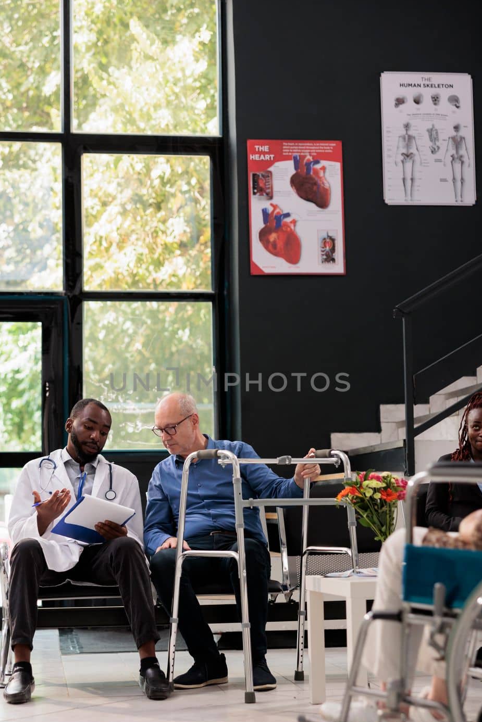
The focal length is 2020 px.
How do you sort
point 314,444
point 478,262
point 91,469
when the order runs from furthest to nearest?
1. point 314,444
2. point 478,262
3. point 91,469

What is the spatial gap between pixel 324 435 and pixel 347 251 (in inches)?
43.4

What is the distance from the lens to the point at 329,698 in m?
6.75

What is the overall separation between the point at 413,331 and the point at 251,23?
6.72 feet

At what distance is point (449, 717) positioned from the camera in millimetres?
3850

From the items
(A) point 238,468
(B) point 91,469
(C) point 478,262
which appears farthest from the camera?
(C) point 478,262

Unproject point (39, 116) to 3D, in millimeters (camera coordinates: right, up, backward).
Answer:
(-1180, 1434, -11850)

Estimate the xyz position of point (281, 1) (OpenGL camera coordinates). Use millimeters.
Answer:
(237, 2131, -11967)

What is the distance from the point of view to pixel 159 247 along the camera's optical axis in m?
12.0

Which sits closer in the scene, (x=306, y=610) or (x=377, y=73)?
(x=306, y=610)

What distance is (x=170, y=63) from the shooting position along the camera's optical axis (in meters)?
12.2

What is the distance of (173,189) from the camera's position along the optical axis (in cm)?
1211

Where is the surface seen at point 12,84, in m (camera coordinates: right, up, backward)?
(-1.34, 1.63, -11.85)

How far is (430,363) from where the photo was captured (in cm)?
1186

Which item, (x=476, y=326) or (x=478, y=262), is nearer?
(x=478, y=262)

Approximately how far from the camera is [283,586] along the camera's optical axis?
7.73 m

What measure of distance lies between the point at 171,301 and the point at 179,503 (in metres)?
4.43

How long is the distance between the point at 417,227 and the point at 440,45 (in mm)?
1164

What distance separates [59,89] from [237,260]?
4.93 feet

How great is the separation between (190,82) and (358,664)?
27.5 feet

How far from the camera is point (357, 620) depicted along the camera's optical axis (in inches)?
248

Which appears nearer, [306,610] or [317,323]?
[306,610]

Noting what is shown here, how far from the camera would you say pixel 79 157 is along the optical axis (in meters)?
11.9
